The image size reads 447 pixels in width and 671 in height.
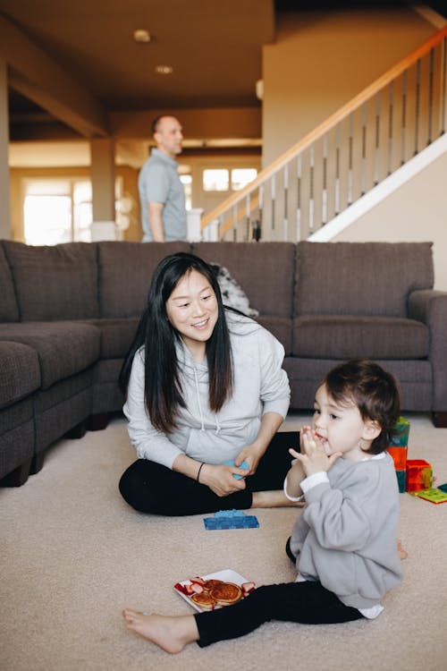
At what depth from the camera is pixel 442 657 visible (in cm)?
107

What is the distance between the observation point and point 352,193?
6.08m

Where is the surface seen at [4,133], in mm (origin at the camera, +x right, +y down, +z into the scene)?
(-1982, -1828, 5301)

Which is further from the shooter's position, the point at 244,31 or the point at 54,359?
the point at 244,31

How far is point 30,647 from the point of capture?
110cm

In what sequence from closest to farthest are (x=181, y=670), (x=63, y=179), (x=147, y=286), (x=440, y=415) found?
(x=181, y=670)
(x=440, y=415)
(x=147, y=286)
(x=63, y=179)

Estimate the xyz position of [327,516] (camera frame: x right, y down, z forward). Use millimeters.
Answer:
(191, 333, 1074)

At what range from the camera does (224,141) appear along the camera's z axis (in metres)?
9.20

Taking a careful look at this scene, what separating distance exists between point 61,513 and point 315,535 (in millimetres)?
907

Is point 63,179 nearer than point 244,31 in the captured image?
No

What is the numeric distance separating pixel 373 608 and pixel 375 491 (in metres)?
0.26

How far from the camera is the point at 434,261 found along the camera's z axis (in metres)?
4.85

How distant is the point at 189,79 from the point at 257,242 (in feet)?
14.6

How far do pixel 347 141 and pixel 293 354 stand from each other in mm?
3784

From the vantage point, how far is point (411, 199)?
191 inches

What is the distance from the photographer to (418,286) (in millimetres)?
3322

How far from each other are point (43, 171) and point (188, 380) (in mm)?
11268

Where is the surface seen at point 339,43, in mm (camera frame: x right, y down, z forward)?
(1188, -2996, 6000)

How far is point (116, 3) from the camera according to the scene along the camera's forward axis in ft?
16.6

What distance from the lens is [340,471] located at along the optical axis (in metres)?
1.17

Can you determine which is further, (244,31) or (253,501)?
(244,31)

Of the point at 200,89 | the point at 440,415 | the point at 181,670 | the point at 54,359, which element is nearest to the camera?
the point at 181,670

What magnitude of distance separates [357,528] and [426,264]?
102 inches
